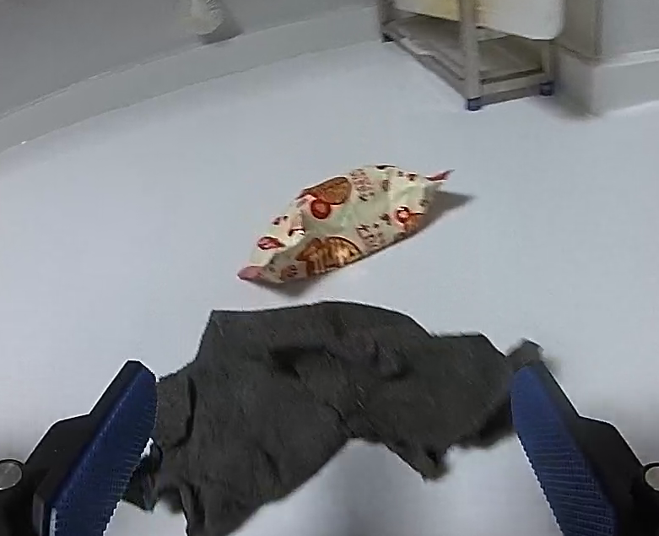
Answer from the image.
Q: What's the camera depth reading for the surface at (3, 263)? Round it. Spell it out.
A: thirty-three centimetres
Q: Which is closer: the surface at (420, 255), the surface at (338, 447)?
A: the surface at (338, 447)
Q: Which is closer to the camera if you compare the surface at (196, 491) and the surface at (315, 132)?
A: the surface at (196, 491)
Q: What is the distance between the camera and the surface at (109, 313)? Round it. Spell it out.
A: twenty-seven centimetres
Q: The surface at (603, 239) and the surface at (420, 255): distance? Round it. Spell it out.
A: ten centimetres
